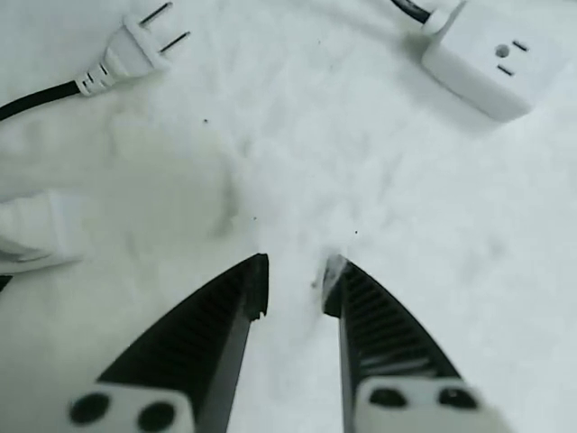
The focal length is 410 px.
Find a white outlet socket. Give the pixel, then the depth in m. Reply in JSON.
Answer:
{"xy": [492, 55], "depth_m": 0.162}

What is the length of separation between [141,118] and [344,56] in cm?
9.4

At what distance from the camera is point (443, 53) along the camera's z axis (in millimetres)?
164

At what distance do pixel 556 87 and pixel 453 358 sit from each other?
12.8cm

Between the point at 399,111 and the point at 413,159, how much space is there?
2.2 cm

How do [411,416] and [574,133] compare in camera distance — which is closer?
[411,416]

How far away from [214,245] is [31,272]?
0.258ft

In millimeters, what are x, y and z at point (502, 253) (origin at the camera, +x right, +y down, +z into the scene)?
(95, 18, 178)

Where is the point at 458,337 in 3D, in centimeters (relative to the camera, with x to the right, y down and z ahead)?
(7.5, 5.4, 17.6)

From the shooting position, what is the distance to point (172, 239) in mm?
177

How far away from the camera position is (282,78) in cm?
18.2

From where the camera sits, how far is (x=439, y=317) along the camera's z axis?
176 mm

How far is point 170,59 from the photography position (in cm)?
18.2

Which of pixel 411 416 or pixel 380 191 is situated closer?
pixel 411 416

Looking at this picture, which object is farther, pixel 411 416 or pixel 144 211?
pixel 144 211

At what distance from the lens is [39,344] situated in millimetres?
174

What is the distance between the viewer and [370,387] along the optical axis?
79mm

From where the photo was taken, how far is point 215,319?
0.105 m
